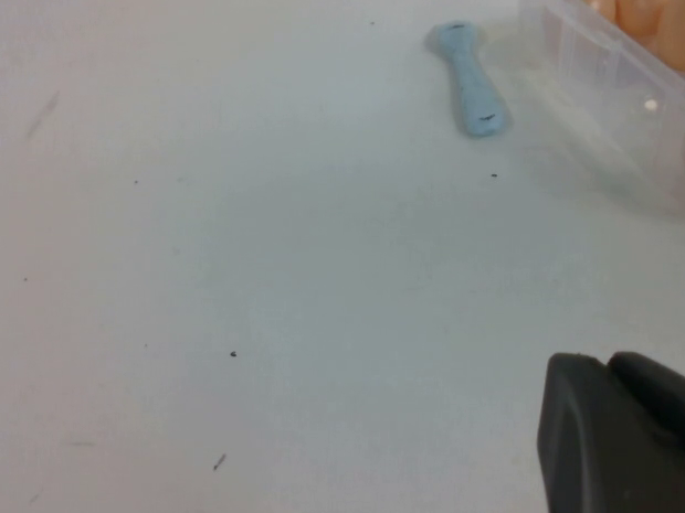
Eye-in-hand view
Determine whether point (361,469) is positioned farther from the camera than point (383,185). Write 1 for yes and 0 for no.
0
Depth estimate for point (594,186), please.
Roughly 326 millimeters.
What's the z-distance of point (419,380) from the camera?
Roughly 261 millimeters from the viewpoint.
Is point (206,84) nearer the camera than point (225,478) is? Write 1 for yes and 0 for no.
0
